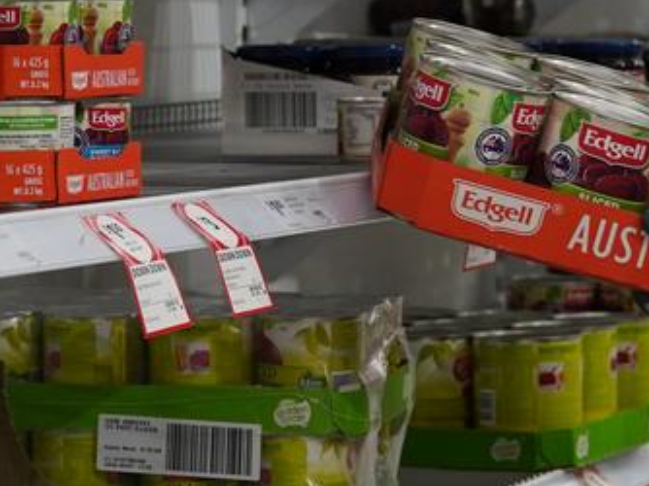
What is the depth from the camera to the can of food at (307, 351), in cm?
255.5
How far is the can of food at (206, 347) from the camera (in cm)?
255.1
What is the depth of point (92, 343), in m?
2.543
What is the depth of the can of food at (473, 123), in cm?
231.6
